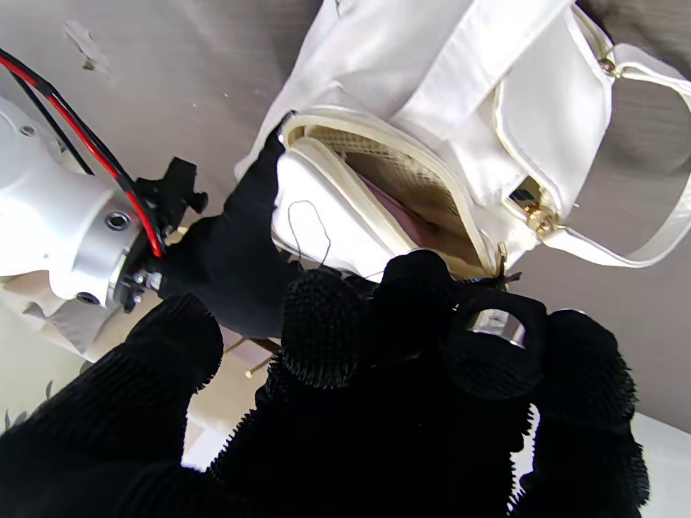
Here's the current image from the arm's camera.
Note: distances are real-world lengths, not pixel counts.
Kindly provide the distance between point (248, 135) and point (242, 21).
14.5 centimeters.
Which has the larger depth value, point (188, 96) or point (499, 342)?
Point (188, 96).
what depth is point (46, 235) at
21.2 centimeters.
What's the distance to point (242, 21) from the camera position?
27.9 centimeters.
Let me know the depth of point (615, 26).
17.1 centimeters.
